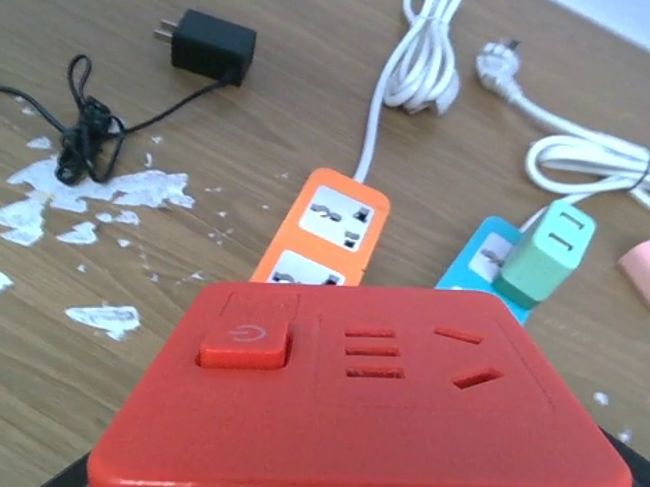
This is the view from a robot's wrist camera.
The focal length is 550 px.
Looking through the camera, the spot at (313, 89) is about 0.394 m away.
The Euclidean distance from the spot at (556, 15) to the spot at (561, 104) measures 0.150 m.
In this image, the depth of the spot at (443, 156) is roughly 0.386 m.
